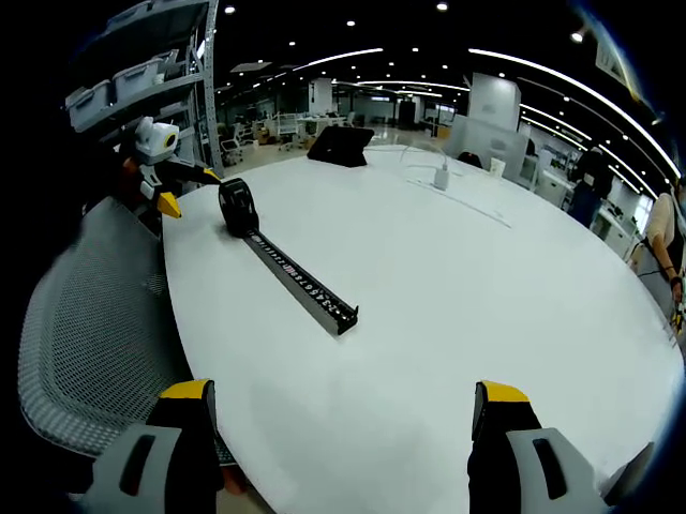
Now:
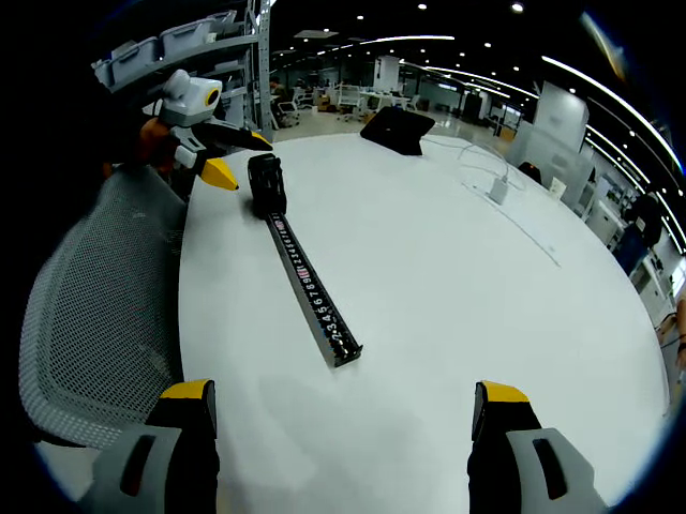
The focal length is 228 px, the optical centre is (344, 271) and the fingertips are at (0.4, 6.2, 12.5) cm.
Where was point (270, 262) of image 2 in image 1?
[255, 271]
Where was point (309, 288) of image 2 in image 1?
[297, 279]
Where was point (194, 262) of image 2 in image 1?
[182, 281]
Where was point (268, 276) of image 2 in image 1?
[255, 283]
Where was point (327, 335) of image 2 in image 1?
[324, 309]
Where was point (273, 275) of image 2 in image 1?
[260, 282]
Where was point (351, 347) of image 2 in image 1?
[348, 313]
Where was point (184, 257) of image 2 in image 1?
[171, 278]
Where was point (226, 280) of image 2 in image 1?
[216, 293]
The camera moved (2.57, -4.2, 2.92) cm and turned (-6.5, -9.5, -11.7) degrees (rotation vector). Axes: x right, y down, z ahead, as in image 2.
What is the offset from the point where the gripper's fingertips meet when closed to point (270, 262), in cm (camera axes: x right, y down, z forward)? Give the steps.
Match in image 1: (255, 271)
Lens distortion: small
With the camera's turn undone = (255, 271) rotated by (6.5, 9.5, 11.7) degrees = (300, 232)
Parallax in x = 300 - 270 = 30 px
Pixels from centre = 300 - 344 = -44 px
Depth = (focal length * move right - pixels from centre * move ahead) / parallax = (228 * 2.57 - (-44) * 2.92) / 30 = (585.96 - (-128.48)) / 30 = 714.44 / 30 = 23.8 cm
Right of the camera: about -8.0 cm
Down from the camera: about -1.0 cm
From the fingertips = (right, down, depth) - fingertips = (-8.0, -1.0, 23.8) - (0.4, 6.2, 12.5) = (-8.4, -7.2, 11.3) cm
Between the fingers? no
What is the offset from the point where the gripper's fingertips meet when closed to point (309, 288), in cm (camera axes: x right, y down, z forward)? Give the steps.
Match in image 1: (297, 279)
Lens distortion: small
With the camera's turn undone = (297, 279) rotated by (6.5, 9.5, 11.7) degrees = (337, 248)
Parallax in y = 248 - 288 = -40 px
Pixels from centre = 248 - 271 = -23 px
Depth = (focal length * move down - pixels from centre * move ahead) / parallax = (228 * (-4.2) - (-23) * 2.92) / (-40) = (-957.6 - (-67.16)) / (-40) = -890.44 / (-40) = 22.3 cm
Right of the camera = (x - centre x) * depth / focal length = (309 - 344) * 22.3 / 228 = -3.4 cm
Down from the camera = (y - centre y) * depth / focal length = (288 - 271) * 22.3 / 228 = 1.7 cm
From the fingertips = (right, down, depth) - fingertips = (-3.4, 1.7, 22.3) - (0.4, 6.2, 12.5) = (-3.8, -4.5, 9.8) cm
Between the fingers? no
